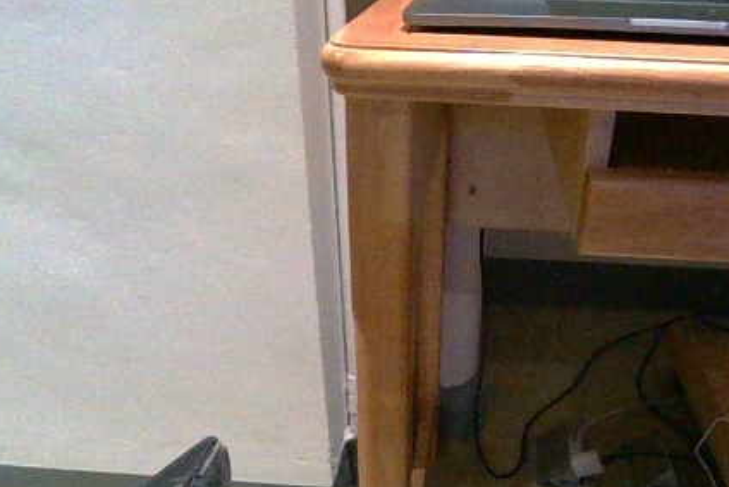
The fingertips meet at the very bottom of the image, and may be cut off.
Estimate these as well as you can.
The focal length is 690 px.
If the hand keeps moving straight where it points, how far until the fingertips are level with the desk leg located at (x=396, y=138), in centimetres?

Approximately 30.5 cm.

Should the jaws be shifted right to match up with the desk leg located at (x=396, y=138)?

No.

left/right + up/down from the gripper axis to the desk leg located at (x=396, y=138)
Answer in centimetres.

Left: 3.2 cm / down: 3.2 cm.

